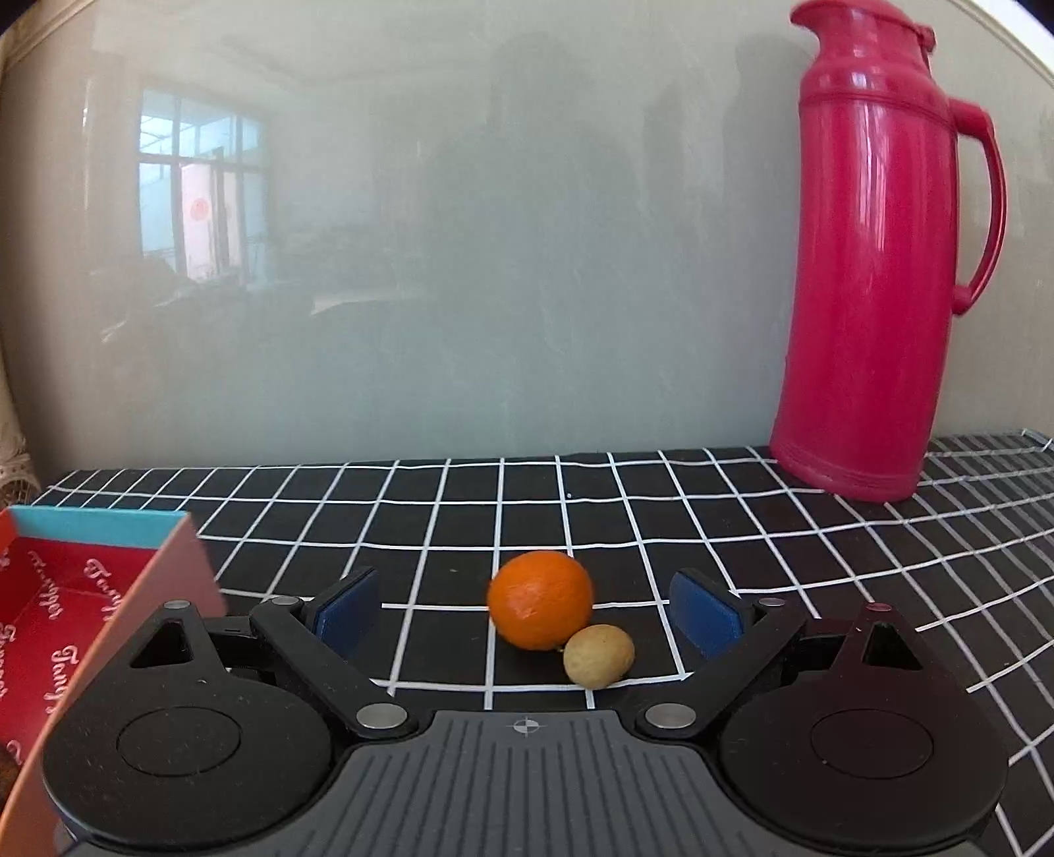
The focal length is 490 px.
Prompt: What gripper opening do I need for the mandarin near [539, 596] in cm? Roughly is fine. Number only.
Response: 4

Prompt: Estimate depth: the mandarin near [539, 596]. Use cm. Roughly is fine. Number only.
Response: 18

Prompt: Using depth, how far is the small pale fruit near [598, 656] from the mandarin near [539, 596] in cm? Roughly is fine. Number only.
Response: 3

